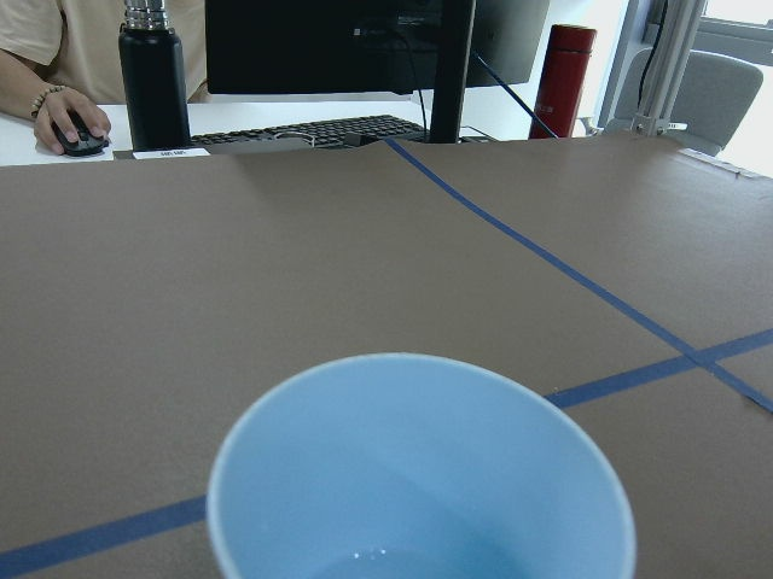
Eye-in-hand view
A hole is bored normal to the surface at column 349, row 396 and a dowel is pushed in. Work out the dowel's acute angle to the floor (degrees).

8

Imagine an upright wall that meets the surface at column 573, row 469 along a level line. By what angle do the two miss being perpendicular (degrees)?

78

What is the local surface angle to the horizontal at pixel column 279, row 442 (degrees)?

77

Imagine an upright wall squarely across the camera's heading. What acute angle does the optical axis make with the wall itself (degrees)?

60

